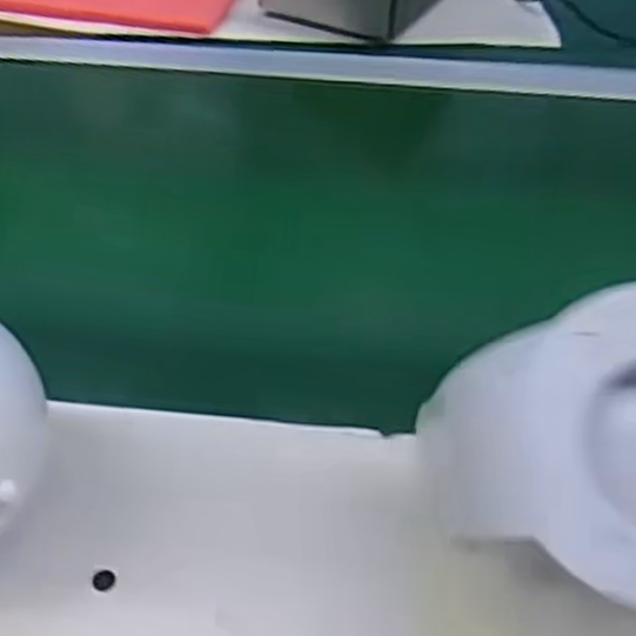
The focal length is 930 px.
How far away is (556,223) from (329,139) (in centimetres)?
31.6

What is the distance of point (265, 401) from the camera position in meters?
1.392

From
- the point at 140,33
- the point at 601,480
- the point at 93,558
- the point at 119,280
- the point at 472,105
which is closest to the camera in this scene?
the point at 601,480

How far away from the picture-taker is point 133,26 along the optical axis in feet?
2.648

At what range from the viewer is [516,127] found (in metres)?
1.221

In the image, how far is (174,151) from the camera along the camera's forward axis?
1.285m

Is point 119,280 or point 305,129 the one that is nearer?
point 305,129

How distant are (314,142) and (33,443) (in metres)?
0.944

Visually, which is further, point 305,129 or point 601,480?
point 305,129

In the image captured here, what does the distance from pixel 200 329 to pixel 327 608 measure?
1033 mm

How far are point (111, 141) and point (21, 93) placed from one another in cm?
13.9

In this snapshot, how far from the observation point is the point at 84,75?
1247mm

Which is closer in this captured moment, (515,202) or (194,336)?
(515,202)

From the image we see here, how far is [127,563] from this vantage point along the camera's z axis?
1.273 feet

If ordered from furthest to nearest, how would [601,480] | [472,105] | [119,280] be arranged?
[119,280]
[472,105]
[601,480]

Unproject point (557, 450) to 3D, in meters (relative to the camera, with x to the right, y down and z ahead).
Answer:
(0.064, 0.037, 0.264)

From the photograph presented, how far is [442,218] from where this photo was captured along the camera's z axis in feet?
4.100

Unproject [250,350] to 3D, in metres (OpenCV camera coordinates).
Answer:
(-0.102, 0.050, 1.383)

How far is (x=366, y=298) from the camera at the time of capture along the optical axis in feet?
4.304

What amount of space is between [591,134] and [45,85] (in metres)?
0.715

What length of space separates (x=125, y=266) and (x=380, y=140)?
41.6cm

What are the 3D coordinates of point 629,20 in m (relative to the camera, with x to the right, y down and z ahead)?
(0.262, -0.254, 0.866)

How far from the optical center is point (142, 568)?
0.387 meters
